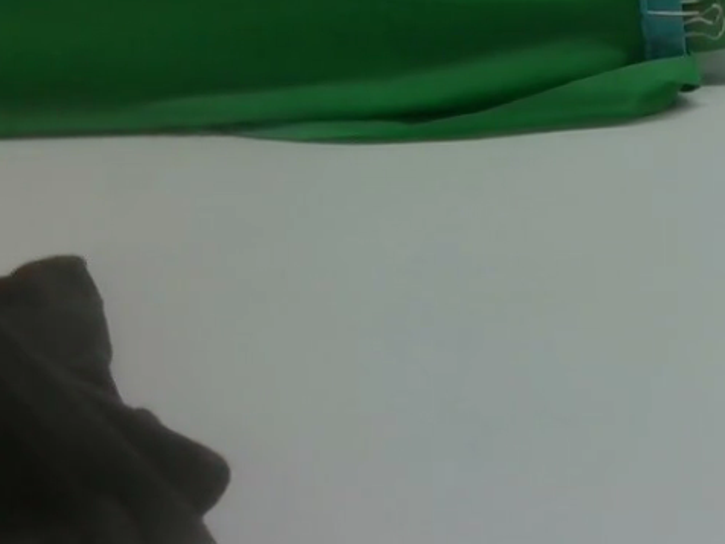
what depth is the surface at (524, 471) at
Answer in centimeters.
I'd say 39 cm.

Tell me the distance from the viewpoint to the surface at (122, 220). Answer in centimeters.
Its depth is about 56 cm.

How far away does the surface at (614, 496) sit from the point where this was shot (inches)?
I'd estimate 15 in.

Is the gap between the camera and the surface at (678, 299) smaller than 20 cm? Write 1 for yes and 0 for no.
0

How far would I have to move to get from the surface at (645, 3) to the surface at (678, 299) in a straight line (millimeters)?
It's about 201 mm.

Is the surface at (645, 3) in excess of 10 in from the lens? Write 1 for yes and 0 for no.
1

